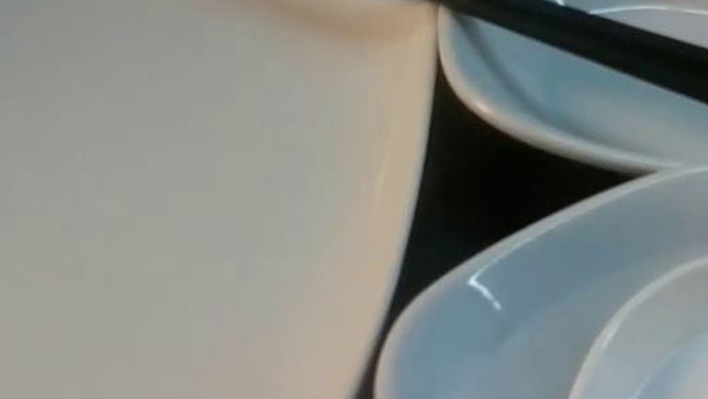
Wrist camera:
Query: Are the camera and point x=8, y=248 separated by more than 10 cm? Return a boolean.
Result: true
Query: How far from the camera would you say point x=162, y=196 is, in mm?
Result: 321
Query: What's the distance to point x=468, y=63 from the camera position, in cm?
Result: 33.7
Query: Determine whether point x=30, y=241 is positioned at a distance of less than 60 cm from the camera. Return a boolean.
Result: true
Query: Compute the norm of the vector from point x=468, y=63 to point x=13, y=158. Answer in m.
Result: 0.121
